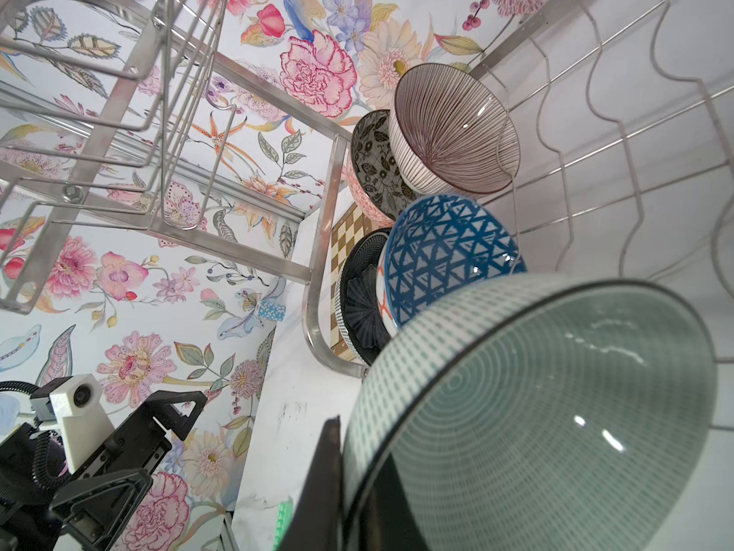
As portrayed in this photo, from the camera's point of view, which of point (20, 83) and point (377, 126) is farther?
point (20, 83)

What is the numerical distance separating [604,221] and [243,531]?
2.542ft

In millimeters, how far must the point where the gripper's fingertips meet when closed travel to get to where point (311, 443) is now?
459

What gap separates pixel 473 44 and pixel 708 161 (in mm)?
309

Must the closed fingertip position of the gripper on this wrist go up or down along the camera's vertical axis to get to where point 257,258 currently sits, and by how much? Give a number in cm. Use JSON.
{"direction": "up", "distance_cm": 5.9}

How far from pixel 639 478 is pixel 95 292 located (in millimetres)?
885

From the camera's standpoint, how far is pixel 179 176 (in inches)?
30.25

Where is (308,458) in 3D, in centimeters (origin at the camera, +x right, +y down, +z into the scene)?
(-9.4, 26.8, 49.3)

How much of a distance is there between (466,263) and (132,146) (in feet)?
2.743

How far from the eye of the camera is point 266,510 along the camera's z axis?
569mm

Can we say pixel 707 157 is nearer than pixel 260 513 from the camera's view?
Yes

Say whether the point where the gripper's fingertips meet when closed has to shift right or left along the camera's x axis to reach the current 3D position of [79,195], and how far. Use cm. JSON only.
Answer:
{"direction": "left", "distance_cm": 17.6}

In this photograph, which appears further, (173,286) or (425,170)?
(173,286)

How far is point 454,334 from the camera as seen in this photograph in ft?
0.223

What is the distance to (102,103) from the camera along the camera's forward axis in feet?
1.969

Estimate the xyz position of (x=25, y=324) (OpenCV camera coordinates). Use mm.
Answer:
(-693, 94, 583)

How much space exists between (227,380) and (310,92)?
2.197ft

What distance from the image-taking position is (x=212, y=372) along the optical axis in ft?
2.529

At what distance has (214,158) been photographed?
28.87 inches

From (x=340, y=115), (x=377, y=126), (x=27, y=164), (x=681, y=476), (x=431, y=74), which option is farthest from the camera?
(x=27, y=164)

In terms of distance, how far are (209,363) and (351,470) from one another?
2.708 ft

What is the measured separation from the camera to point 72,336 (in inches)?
24.50

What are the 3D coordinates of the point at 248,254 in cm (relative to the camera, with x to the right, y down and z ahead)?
(-9.8, -1.7, 24.5)

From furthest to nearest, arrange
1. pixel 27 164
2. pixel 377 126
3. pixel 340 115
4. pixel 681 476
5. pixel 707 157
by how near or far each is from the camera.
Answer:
1. pixel 27 164
2. pixel 340 115
3. pixel 377 126
4. pixel 707 157
5. pixel 681 476

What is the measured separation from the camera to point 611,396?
118 millimetres

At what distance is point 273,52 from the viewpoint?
0.456m

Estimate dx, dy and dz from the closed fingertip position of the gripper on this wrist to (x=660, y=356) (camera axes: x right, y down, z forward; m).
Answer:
(0.097, -0.023, 0.005)
